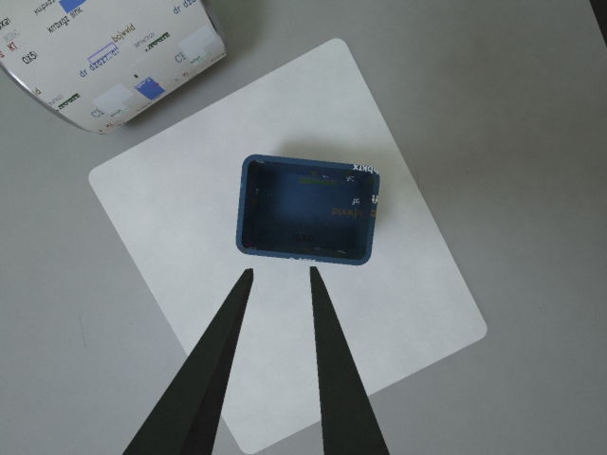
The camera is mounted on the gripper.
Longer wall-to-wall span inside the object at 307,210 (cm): 7.8 cm
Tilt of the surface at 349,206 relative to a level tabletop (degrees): 0 degrees
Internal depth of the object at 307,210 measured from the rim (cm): 4.0 cm
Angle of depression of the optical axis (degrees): 87 degrees
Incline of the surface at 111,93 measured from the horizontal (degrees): 70 degrees
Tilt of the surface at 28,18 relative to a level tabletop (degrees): 3 degrees
